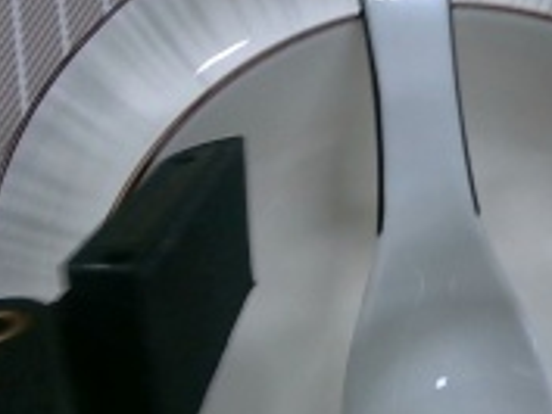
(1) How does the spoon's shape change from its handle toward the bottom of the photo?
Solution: It starts as a narrow handle and flares out into a wider, rounded end.
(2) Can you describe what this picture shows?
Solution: A pale, glossy spoon lies over a white plate that has a fluted rim and a thin dark line around its inner edge. A black gripper part reaches in from the lower left. A bit of striped or woven surface shows in the top left corner.
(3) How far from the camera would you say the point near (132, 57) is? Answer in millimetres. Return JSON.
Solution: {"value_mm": 174}
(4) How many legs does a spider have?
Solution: A spider has eight legs.
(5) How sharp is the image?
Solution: Rather soft and blurry.
